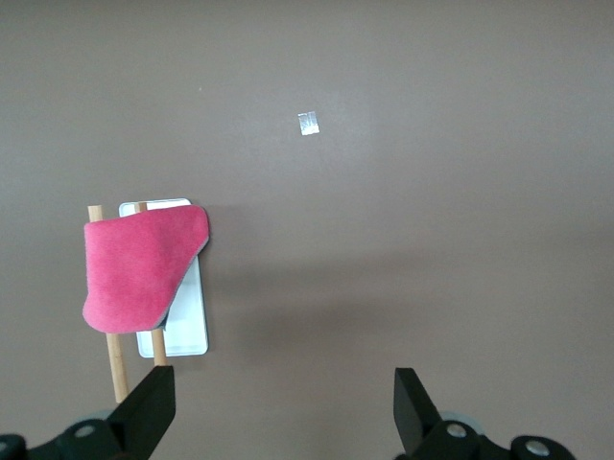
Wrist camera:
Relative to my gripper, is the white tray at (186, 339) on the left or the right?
Left

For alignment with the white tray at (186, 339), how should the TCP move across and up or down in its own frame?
Left 18 centimetres, down 13 centimetres

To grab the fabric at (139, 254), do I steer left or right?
Left

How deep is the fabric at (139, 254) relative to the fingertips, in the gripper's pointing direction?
Approximately 28 centimetres

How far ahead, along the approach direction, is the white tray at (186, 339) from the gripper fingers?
Approximately 39 centimetres

